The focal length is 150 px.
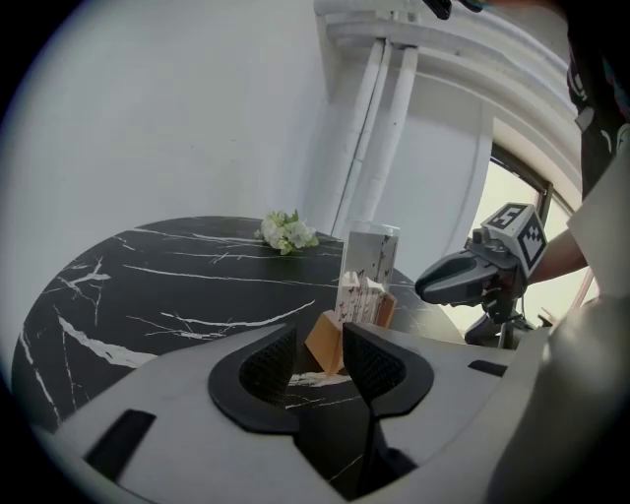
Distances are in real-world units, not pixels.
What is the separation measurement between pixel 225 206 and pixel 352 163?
2.040 ft

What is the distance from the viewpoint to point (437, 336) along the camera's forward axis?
0.660 feet

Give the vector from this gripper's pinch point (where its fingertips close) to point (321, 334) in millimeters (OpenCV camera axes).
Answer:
(-4, 24, 17)

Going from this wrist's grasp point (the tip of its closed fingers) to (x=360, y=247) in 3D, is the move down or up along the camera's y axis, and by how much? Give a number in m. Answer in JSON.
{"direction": "up", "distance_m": 0.056}

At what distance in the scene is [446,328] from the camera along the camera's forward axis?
8.82 inches

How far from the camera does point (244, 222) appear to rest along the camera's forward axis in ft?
1.584

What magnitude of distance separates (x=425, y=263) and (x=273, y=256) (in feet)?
3.092

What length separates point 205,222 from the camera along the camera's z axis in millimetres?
392

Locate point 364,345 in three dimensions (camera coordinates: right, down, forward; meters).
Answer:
(0.029, 0.058, 0.081)

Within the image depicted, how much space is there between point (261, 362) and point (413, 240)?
0.991 metres

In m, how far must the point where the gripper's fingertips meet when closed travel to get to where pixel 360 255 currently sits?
0.058

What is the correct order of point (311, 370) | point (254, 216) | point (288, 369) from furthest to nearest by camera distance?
point (254, 216) → point (311, 370) → point (288, 369)

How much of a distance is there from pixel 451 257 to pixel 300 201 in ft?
2.915

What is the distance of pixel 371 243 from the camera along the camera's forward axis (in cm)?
12.6

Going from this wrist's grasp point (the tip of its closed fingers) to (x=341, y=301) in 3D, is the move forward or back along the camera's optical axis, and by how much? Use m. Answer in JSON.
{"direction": "forward", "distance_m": 0.020}

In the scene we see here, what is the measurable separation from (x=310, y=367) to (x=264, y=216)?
0.717 m

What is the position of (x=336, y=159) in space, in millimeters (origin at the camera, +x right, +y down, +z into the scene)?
(100, -490, 726)

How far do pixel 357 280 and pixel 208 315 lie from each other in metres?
0.171

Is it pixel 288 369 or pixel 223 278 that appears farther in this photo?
pixel 223 278

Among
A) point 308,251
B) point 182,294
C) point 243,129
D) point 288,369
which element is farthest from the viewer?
point 243,129

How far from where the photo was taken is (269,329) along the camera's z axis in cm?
9.4

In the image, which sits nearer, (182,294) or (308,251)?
(182,294)

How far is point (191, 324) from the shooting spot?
0.124 meters

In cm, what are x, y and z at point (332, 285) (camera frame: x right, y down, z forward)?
(2.7, 6.5, 27.1)

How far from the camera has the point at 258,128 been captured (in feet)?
1.590

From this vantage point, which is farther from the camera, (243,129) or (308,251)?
(243,129)

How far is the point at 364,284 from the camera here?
0.433 ft
